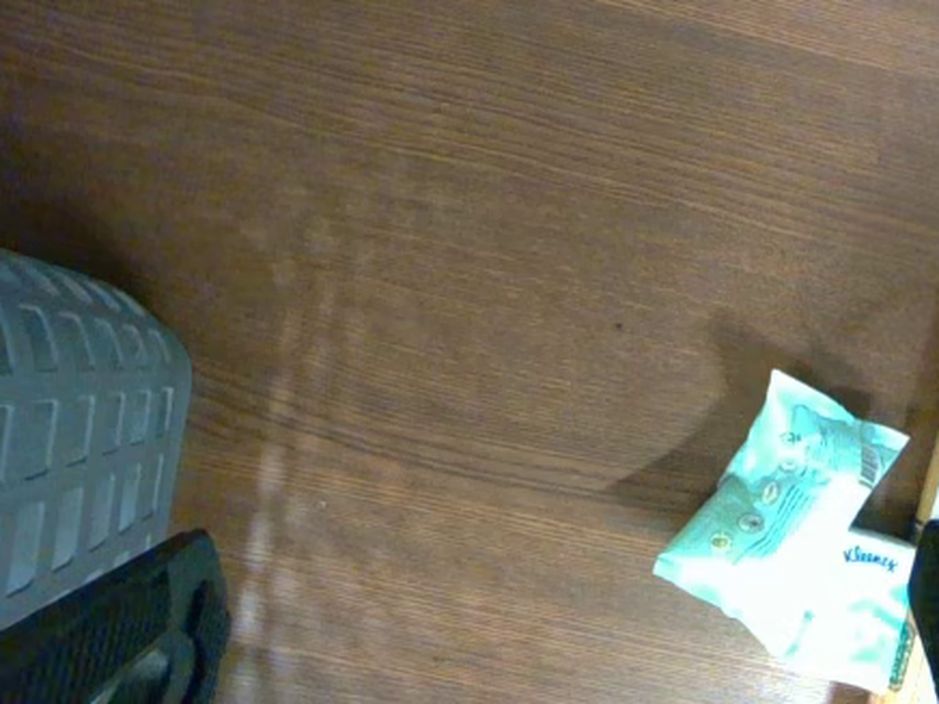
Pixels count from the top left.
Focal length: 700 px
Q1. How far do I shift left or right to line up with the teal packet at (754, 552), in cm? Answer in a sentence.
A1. Centering the tool tip on the teal packet at (754, 552) calls for a sideways translation of 8.8 cm right.

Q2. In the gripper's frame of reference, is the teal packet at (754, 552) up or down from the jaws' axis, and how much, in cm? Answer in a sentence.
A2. The up/down offset of the teal packet at (754, 552) from the tool axis, in the gripper frame, is 17.7 cm down.

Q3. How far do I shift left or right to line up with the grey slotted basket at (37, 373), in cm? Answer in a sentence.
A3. Centering the tool tip on the grey slotted basket at (37, 373) calls for a sideways translation of 17.4 cm left.

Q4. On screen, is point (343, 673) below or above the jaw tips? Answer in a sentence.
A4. In the image, point (343, 673) is below the jaw tips.

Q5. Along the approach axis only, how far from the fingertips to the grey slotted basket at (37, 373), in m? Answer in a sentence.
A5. The gripper's remaining advance to be level with the grey slotted basket at (37, 373) is 0.123 m.

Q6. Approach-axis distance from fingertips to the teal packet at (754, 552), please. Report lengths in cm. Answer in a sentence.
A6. Counting only the direction the gripper points, the teal packet at (754, 552) is ahead of the jaw tips by 18.2 cm.

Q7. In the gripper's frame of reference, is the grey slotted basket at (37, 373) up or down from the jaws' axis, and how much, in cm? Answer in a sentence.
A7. The up/down offset of the grey slotted basket at (37, 373) from the tool axis, in the tool frame, is 4.3 cm down.

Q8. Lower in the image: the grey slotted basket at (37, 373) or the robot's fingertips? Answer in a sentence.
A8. The robot's fingertips are lower in the image.

